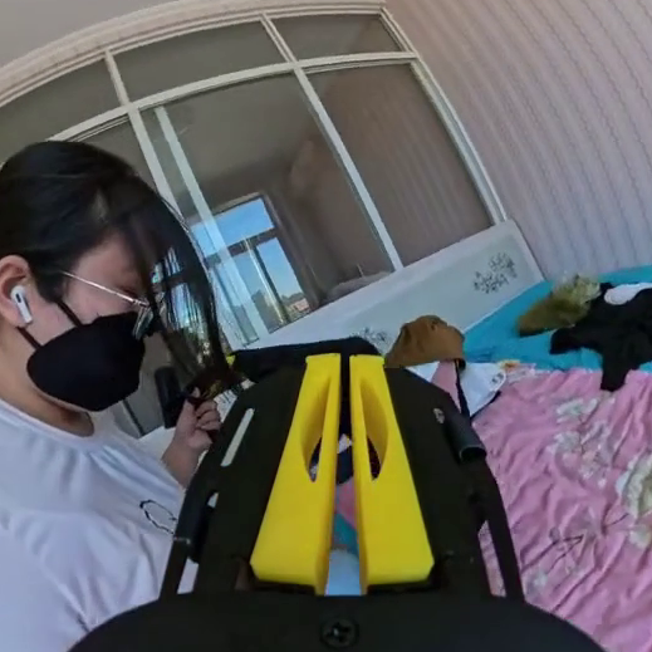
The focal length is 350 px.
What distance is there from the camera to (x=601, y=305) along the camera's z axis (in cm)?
110.5

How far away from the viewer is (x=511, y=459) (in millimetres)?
710

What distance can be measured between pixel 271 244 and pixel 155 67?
1.130m

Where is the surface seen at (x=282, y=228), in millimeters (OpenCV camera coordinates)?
(-211, -469, 1656)

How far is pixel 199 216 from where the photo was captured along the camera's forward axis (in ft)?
4.820

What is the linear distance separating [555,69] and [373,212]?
1203 mm

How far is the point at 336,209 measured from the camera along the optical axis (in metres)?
1.729

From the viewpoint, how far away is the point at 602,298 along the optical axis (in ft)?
3.782

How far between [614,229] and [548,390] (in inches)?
47.27

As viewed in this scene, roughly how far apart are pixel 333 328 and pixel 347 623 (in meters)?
1.480

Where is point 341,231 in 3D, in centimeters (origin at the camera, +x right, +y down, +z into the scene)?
(7.2, -47.1, 173.5)

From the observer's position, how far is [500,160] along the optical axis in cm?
182.2

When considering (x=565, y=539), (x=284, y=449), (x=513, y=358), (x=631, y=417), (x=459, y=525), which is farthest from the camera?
(x=513, y=358)

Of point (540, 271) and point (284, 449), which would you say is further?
point (540, 271)

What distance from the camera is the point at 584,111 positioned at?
1243 mm

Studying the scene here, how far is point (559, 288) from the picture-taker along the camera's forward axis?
1339 millimetres

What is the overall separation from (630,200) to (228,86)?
6.707ft

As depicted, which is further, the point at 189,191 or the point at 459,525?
the point at 189,191

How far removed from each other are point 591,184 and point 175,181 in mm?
1996

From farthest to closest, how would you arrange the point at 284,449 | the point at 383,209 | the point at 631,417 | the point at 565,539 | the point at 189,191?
1. the point at 383,209
2. the point at 189,191
3. the point at 631,417
4. the point at 565,539
5. the point at 284,449

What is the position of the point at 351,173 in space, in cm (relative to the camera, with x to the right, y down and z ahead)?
(12.0, -76.0, 168.5)

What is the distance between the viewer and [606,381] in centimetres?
74.3

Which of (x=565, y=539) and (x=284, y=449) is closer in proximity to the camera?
(x=284, y=449)
